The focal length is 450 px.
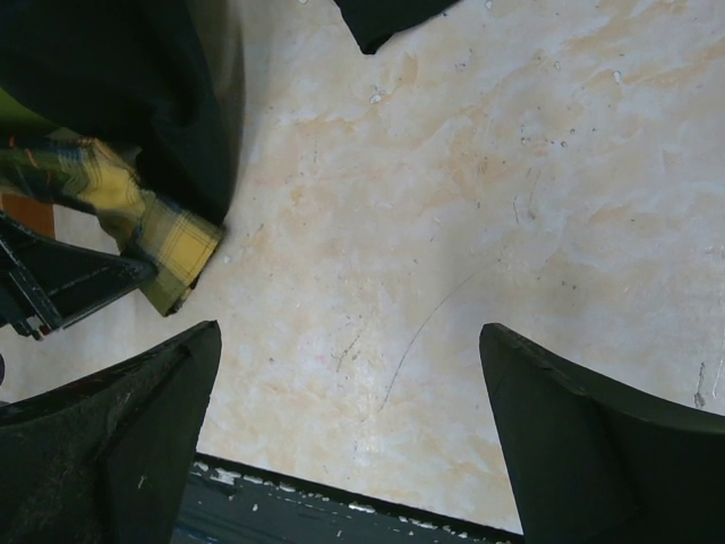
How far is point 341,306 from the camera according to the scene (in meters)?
0.306

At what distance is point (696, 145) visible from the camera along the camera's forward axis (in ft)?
0.679

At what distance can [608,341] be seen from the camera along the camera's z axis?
226 mm

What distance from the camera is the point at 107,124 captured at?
323mm

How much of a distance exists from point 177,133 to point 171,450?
11.32 inches

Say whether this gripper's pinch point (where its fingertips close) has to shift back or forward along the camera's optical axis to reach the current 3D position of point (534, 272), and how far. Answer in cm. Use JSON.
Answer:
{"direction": "forward", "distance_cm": 9.5}

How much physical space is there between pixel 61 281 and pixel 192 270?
0.296 ft

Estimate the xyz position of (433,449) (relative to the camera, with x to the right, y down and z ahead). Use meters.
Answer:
(0.044, 0.107, 0.274)

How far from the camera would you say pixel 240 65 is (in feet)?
1.144

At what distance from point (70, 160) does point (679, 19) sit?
0.395 metres

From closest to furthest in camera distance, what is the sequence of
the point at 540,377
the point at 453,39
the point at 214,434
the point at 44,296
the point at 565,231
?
1. the point at 540,377
2. the point at 565,231
3. the point at 453,39
4. the point at 44,296
5. the point at 214,434

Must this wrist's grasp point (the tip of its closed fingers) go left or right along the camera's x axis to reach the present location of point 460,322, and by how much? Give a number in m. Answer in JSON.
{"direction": "right", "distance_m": 0.062}

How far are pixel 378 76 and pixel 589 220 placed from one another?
160 millimetres

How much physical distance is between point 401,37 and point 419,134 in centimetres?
6.4

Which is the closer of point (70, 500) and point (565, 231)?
point (70, 500)

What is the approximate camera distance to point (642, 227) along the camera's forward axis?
0.218 meters

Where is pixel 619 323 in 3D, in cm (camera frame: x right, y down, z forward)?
(13.0, 2.4, 22.3)

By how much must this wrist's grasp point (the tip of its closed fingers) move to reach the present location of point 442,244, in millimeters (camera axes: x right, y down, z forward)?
(52, -39, 120)

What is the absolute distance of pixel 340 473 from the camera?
308mm

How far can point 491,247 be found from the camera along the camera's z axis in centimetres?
25.5

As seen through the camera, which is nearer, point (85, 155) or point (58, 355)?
point (85, 155)

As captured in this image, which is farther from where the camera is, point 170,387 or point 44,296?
point 44,296

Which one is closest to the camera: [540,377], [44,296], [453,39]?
[540,377]

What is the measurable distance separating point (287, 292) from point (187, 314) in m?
0.113

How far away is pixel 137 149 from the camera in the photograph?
353 mm

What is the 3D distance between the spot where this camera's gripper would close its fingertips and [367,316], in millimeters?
147

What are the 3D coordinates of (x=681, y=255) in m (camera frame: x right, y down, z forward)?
(0.153, -0.010, 0.210)
